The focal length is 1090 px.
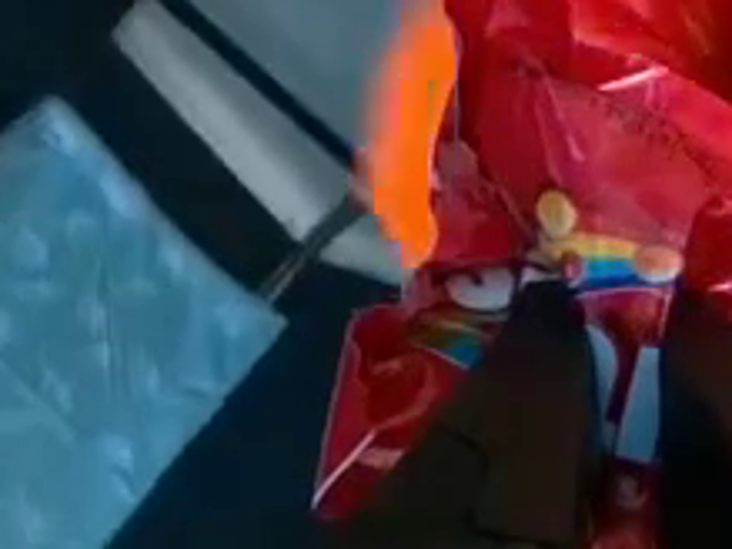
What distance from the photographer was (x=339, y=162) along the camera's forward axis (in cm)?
215.6

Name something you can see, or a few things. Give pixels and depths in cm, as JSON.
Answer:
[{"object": "red candy", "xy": [589, 199], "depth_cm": 10.2}]

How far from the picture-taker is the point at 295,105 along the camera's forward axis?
2.087m

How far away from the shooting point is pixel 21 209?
82.54 inches

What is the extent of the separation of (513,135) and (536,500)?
47 millimetres

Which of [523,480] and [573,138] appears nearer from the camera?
[523,480]

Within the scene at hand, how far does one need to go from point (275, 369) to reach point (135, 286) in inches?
12.68

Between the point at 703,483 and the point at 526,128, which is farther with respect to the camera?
the point at 526,128

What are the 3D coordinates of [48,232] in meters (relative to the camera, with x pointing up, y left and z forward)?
(0.085, 0.577, 2.118)

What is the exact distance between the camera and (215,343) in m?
2.267

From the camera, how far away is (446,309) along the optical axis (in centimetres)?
11.4

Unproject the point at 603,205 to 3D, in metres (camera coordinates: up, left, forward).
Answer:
(0.007, -0.023, 0.102)

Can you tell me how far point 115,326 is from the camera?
2162 millimetres

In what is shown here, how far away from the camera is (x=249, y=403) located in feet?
7.324

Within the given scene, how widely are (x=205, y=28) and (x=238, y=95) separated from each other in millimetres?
165

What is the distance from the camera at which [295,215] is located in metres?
2.363

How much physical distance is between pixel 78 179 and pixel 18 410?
0.438m
